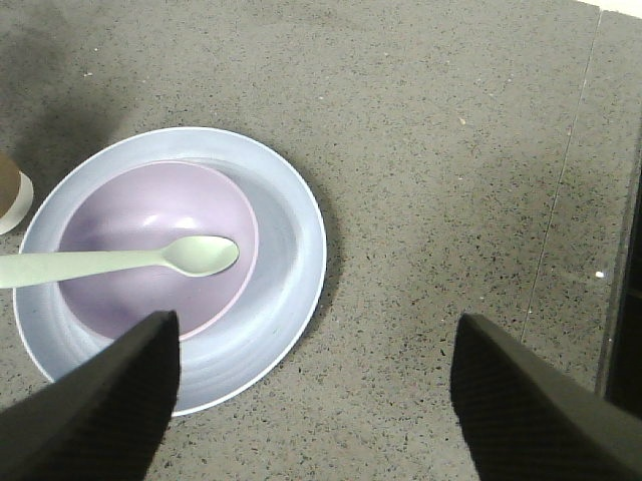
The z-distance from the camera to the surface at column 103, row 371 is 87 mm.
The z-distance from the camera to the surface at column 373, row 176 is 423 mm.
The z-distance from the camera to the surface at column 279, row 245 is 387 mm.
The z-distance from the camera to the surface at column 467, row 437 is 112 mm.
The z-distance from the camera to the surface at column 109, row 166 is 405 mm.
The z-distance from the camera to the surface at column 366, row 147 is 437 mm.
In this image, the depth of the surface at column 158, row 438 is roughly 105 mm.
